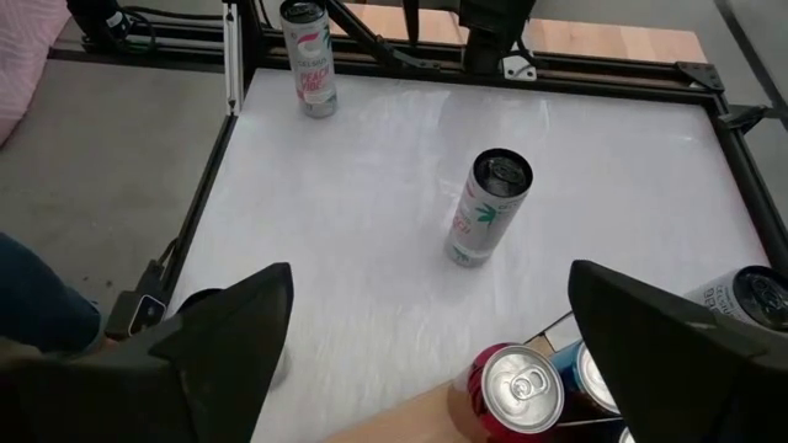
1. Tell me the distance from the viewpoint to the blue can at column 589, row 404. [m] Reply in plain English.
The photo places the blue can at column 589, row 404 at a depth of 0.255 m.
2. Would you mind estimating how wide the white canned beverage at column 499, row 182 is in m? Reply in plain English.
The span of the white canned beverage at column 499, row 182 from edge to edge is 0.051 m.
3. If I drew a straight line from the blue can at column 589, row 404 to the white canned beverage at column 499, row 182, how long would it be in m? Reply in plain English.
The blue can at column 589, row 404 and the white canned beverage at column 499, row 182 sit about 0.184 m from each other.
